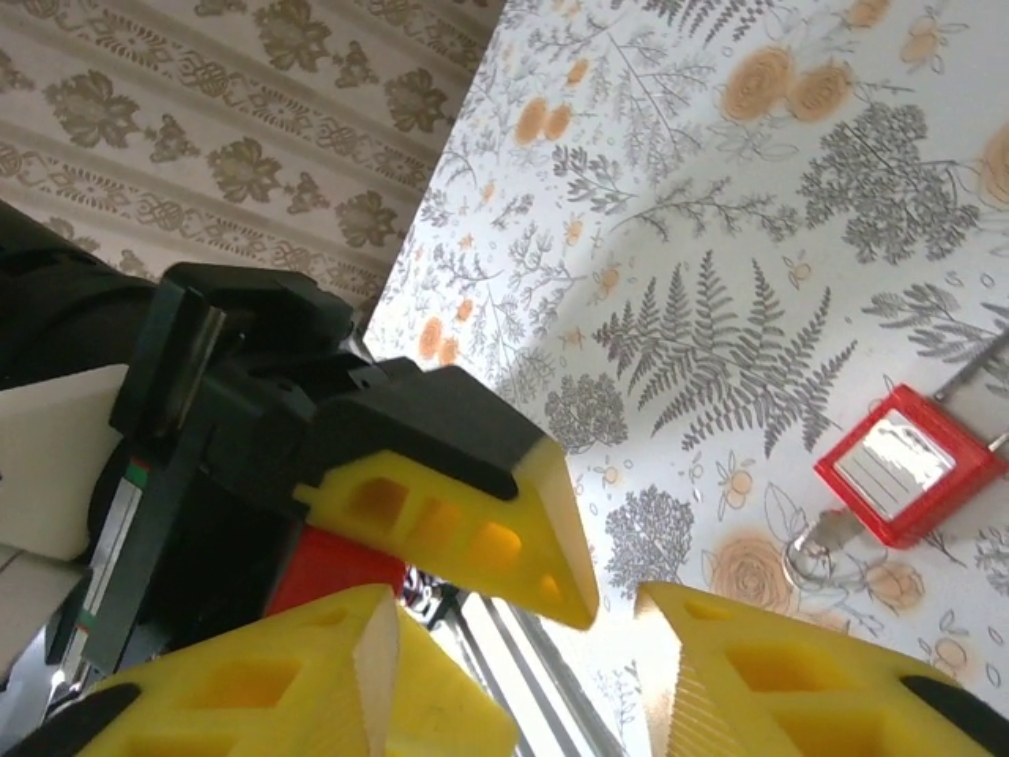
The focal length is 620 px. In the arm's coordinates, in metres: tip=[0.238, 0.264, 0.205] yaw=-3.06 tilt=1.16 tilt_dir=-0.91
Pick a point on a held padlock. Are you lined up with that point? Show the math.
Held padlock: pixel (323, 571)
Going straight down, the gripper lands at: (969, 631)
Error right in the picture ≈ -0.039 m
Error up in the picture ≈ 0.009 m
Picture right, in the arm's axes = (cos(yaw), sin(yaw)) = (cos(-3.06), sin(-3.06)) = (-0.997, -0.082)
Picture up, in the arm's axes = (-sin(yaw), cos(yaw)) = (0.082, -0.997)
Move = error right · picture right + error up · picture up = -0.039 · (-0.997, -0.082) + 0.009 · (0.082, -0.997) = (0.040, -0.006) m
New position = tip + move = (0.238, 0.264) + (0.040, -0.006) = (0.278, 0.258) m
Distance to move = √(0.040² + (-0.006)²) = 0.040 m
Lined up (within 0.02 m)? 0.040 ≥ 0.02, so no
